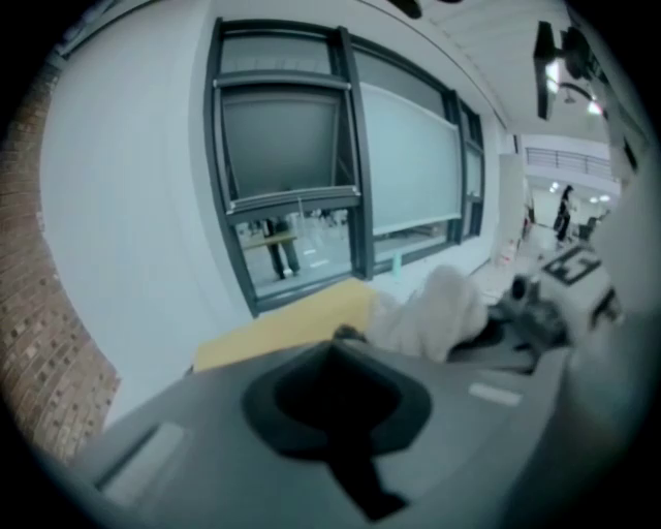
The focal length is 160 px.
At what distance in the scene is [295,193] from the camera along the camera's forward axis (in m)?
0.826

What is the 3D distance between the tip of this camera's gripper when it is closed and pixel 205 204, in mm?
746

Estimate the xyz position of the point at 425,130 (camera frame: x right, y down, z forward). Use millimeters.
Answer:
(864, -1250, 1051)

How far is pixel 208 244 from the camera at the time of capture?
49.9cm

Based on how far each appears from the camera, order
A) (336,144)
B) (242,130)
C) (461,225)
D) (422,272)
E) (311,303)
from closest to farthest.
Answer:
(311,303) → (242,130) → (336,144) → (422,272) → (461,225)

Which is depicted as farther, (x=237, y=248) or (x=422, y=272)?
(x=422, y=272)

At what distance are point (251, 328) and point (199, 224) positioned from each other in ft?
1.380

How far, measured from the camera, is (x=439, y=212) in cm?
141.0

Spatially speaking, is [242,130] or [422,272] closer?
[242,130]

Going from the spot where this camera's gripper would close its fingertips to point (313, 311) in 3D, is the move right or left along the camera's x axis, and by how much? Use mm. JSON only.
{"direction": "left", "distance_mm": 66}

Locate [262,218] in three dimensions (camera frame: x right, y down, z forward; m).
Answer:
(-0.382, -0.255, 0.799)

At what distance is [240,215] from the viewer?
0.740 meters

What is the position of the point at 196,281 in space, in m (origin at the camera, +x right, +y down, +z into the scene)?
(-0.542, 0.068, 0.507)

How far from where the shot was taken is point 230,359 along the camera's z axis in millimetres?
320

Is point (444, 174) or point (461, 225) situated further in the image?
point (461, 225)

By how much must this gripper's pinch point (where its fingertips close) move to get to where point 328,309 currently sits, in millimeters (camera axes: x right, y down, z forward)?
(-18, 84, 356)

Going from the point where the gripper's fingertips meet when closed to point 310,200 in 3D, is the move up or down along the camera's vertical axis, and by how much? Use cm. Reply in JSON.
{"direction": "up", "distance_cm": 42.9}

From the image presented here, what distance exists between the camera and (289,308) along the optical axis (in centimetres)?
49.2

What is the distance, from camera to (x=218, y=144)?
0.573m

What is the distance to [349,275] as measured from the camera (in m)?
1.238

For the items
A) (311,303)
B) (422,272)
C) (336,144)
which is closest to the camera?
(311,303)

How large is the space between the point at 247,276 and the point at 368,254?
33.55 inches

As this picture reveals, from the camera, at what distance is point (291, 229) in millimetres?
1911

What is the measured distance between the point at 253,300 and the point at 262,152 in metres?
0.979

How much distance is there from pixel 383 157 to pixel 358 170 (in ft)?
0.908

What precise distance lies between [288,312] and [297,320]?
0.181 ft

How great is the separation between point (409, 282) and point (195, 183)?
1406mm
